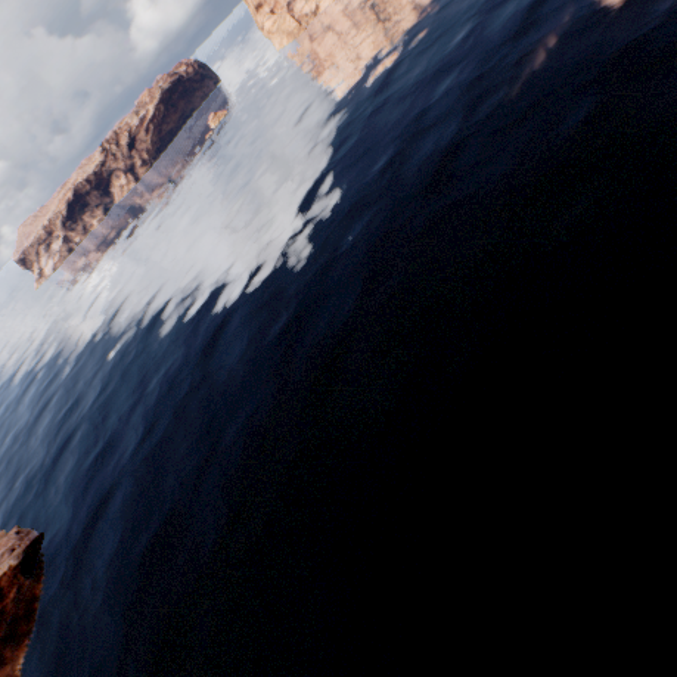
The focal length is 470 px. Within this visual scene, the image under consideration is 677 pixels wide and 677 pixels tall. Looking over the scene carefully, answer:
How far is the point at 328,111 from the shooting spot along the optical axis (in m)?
68.4

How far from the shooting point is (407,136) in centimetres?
4762

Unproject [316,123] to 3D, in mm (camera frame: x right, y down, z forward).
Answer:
(-3388, -32532, 68983)

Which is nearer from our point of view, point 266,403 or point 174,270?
point 266,403

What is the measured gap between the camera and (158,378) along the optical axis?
54008 mm

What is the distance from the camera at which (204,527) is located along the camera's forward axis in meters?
34.4

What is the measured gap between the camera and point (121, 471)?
155 ft

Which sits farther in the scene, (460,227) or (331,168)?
(331,168)

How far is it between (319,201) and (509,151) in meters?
23.1

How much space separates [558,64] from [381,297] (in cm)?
2433

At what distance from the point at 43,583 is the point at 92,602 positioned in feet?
34.7

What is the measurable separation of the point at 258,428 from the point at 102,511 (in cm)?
2063

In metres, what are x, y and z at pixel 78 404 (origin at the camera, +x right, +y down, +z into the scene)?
(-36.69, 9.10, 66.66)

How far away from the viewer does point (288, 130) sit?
76168 mm

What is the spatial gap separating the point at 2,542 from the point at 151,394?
2404 cm

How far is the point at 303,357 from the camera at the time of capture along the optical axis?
3798 centimetres

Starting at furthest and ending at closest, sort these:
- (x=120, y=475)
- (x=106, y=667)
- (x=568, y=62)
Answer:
(x=120, y=475) > (x=568, y=62) > (x=106, y=667)

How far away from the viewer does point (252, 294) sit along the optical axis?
50350mm

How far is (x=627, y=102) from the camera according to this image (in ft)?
99.5

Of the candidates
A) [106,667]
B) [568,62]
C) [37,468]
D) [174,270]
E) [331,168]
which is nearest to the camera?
[106,667]

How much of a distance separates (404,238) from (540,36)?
77.7 ft

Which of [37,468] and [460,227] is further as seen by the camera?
[37,468]

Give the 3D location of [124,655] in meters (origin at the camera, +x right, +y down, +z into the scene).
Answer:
(-14.23, 20.88, 32.38)
